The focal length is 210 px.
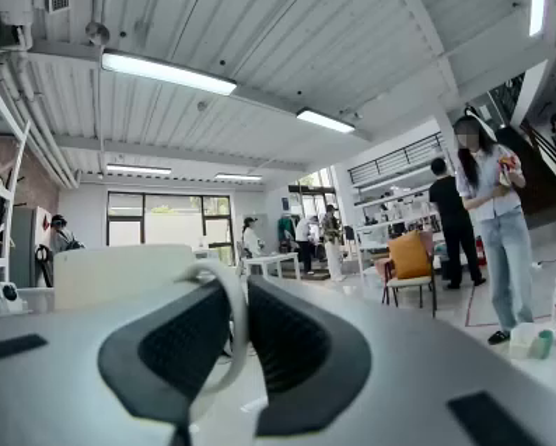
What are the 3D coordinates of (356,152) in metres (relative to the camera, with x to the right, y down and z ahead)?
(2.015, -1.687, 5.056)

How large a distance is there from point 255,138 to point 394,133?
9.550 feet

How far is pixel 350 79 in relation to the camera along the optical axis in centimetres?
238.0

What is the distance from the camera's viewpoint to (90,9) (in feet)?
2.203

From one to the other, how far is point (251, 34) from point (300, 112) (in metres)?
1.158

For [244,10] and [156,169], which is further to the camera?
[156,169]

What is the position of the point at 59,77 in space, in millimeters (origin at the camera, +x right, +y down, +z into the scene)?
(-2340, -1456, 1149)

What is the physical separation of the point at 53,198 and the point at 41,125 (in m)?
2.686

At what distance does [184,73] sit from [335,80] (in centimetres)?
197.0

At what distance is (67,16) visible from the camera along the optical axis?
2.030 feet

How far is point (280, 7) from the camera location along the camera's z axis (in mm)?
1222

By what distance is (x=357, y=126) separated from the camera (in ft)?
12.700

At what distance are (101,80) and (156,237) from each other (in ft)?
13.800

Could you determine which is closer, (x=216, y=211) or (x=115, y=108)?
(x=115, y=108)

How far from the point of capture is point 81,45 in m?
0.929

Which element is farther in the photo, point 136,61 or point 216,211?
point 216,211

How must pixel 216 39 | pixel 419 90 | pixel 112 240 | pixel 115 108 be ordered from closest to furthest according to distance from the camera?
pixel 216 39 < pixel 115 108 < pixel 419 90 < pixel 112 240

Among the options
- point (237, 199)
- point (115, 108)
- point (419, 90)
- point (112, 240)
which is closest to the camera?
point (115, 108)

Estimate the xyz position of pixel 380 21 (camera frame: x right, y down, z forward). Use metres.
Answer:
(1.165, -1.911, 1.476)

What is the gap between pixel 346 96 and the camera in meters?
2.771

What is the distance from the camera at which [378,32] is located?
162.5cm

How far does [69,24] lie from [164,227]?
4.925 meters

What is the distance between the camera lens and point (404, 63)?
7.082ft
